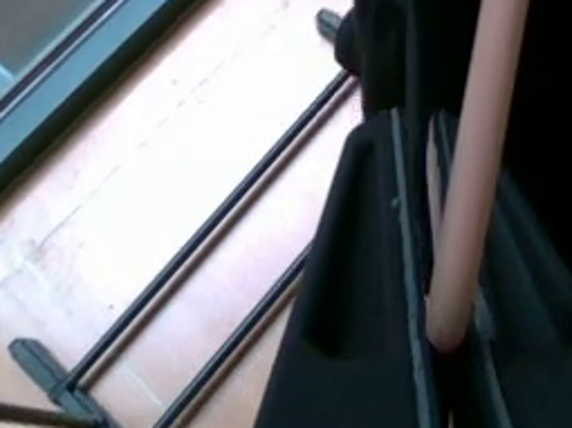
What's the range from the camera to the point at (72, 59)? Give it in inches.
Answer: approx. 52.6in
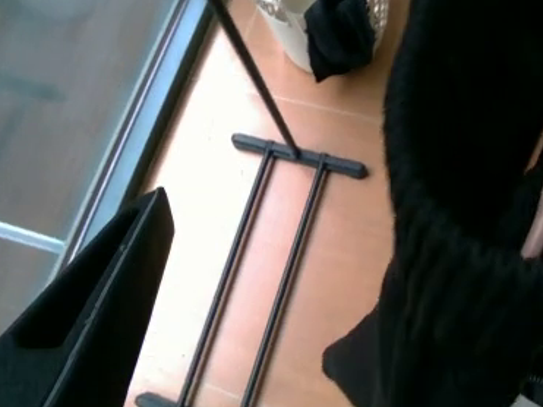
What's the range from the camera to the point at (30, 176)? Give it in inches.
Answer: approx. 43.8in
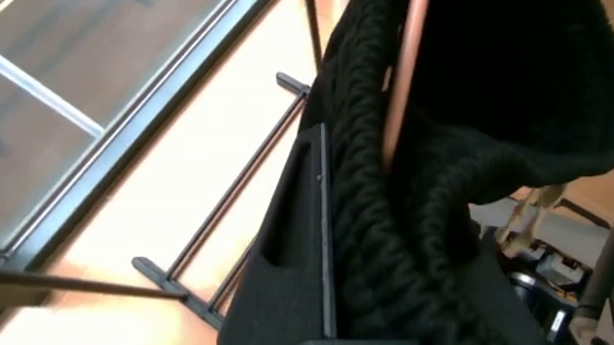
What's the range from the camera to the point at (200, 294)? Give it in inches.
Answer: approx. 47.9in
